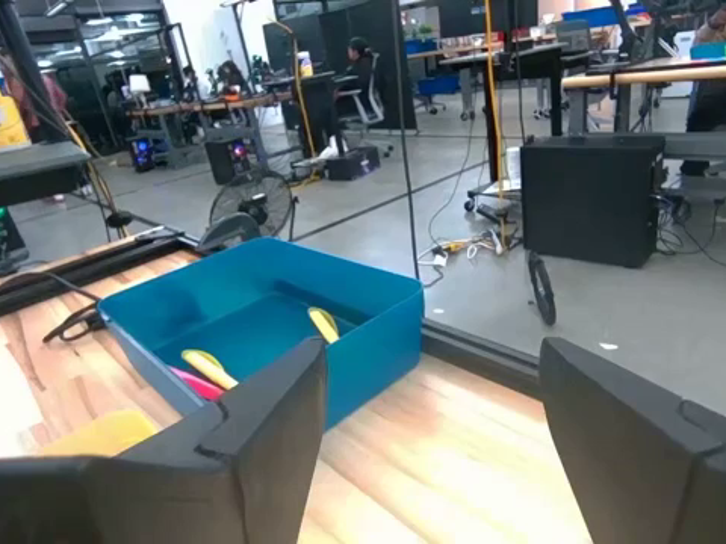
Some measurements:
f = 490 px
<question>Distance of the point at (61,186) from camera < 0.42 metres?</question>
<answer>No</answer>
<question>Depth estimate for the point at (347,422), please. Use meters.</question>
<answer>0.35</answer>
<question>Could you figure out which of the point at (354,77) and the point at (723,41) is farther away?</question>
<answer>point at (354,77)</answer>
